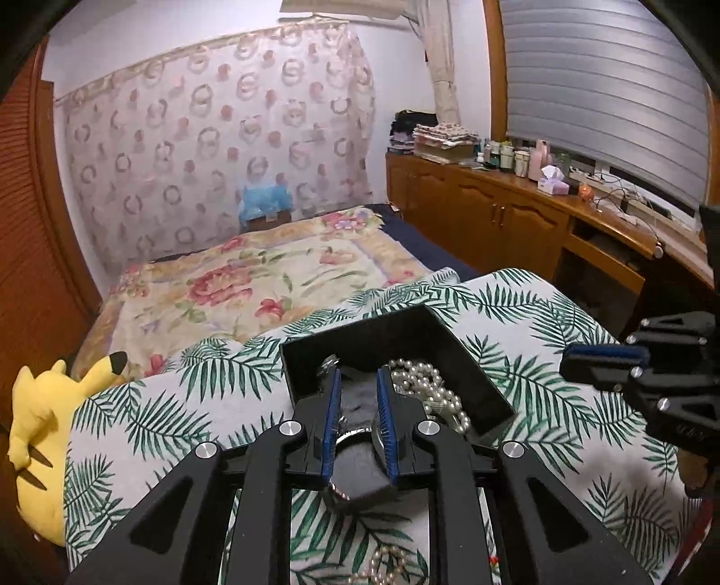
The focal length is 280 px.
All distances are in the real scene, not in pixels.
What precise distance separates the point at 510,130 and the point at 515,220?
0.816m

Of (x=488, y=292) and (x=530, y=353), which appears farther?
(x=488, y=292)

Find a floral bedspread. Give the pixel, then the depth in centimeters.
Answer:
(270, 275), 97.1 centimeters

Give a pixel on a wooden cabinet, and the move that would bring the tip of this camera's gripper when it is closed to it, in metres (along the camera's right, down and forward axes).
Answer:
(518, 216), offset (0.761, -0.466, 0.994)

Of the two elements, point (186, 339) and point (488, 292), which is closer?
point (488, 292)

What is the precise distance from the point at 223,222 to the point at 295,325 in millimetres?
1466

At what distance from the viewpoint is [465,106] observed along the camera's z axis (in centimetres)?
151.6

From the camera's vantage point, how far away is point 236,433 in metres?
0.201

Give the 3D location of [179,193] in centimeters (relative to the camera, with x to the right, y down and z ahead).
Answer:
(-123.1, -77.0, 148.2)

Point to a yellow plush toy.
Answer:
[41, 423]

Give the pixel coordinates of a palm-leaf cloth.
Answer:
(518, 315)

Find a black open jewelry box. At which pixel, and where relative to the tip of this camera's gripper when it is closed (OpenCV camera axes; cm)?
(455,351), offset (7.5, 0.0, 7.4)

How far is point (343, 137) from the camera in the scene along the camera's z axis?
174.5 centimetres

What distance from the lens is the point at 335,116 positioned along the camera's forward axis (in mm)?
1637

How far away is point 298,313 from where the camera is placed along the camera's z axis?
2.555 ft

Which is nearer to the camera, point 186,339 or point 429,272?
point 186,339

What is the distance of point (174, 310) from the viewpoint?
32.64 inches

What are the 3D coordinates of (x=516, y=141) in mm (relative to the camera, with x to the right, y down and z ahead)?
(1043, -1101, 1382)

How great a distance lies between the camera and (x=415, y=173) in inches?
69.30

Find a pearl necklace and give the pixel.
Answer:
(428, 383)

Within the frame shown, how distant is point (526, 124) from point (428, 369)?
1847 millimetres

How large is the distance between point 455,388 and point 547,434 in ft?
0.330

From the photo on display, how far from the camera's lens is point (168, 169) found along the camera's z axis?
135.4 cm
